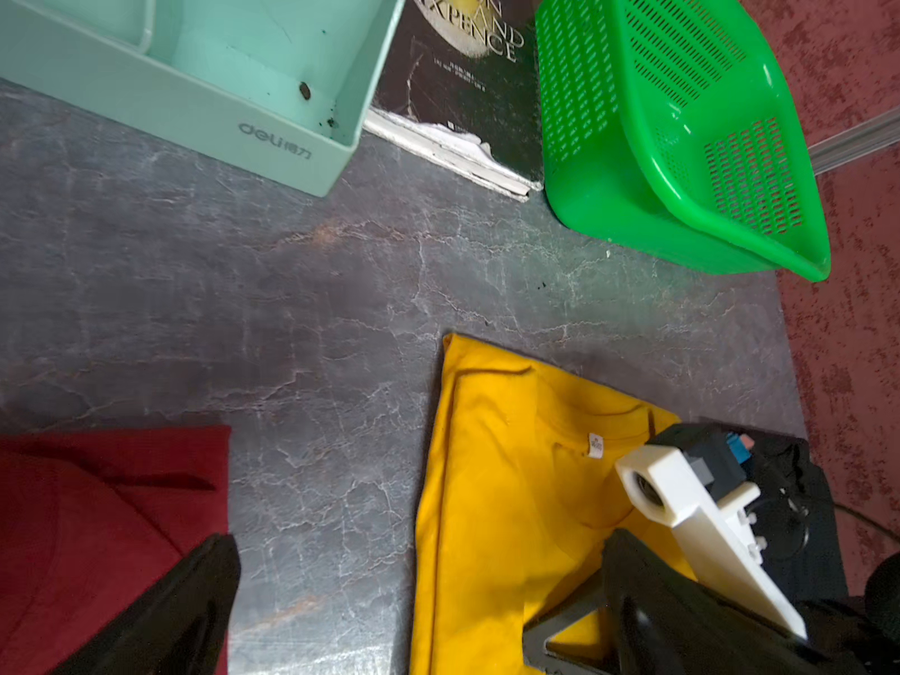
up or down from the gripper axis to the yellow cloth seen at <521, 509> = Down.
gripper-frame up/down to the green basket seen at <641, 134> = Up by 9 centimeters.
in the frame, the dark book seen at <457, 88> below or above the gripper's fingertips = Above.
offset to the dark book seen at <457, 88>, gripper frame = Right by 3 centimeters, up by 11 centimeters, forward by 24 centimeters.
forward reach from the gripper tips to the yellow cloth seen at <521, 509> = 10 centimeters.
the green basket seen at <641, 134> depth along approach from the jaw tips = 18 centimeters.
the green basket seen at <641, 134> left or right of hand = Right.
